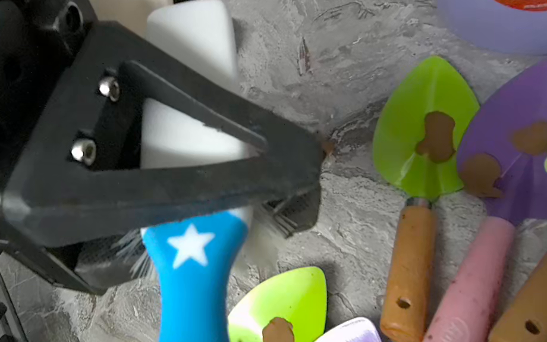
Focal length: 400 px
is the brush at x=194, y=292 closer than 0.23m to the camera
yes
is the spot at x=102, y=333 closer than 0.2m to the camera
no
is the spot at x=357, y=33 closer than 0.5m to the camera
yes
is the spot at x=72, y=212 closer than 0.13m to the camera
yes
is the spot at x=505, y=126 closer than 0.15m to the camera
no
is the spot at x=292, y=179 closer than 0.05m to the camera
no
